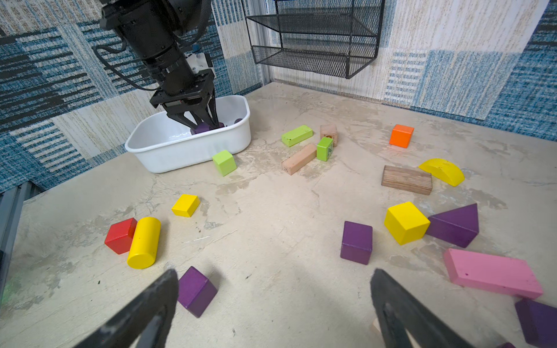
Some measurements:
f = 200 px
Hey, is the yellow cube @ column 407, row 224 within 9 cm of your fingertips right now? No
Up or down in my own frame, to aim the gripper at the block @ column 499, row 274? Move the gripper down.
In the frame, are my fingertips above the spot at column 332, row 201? No.
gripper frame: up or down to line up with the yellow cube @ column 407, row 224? It's down in the gripper's frame.
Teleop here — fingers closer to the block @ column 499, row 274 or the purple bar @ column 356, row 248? Pretty sure it's the purple bar.
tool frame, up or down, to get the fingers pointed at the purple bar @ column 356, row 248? Move down.
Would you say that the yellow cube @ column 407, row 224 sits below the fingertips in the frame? No.
